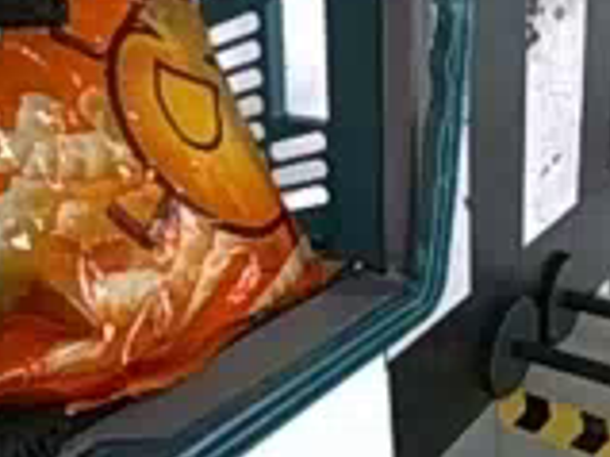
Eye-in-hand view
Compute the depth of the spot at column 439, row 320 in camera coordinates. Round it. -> 223 cm.
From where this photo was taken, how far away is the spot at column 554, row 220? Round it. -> 270 cm.
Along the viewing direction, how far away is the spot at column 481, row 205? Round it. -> 228 cm.
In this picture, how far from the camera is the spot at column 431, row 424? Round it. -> 233 cm.
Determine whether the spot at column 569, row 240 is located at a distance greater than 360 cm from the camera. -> No.
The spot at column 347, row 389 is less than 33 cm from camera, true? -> No.
